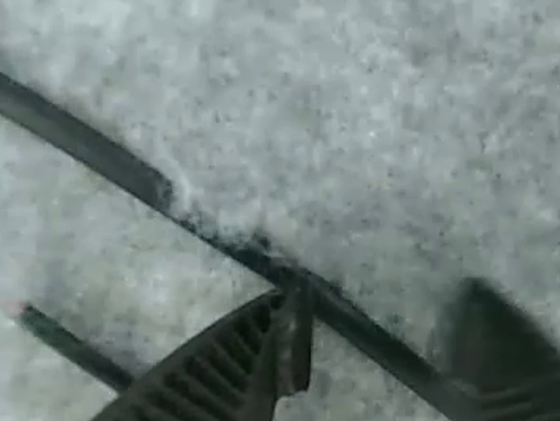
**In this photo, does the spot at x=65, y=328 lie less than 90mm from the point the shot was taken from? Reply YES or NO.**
NO

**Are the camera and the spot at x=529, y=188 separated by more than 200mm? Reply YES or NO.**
NO

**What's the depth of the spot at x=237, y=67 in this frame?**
about 113mm

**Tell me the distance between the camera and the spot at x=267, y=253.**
about 121mm

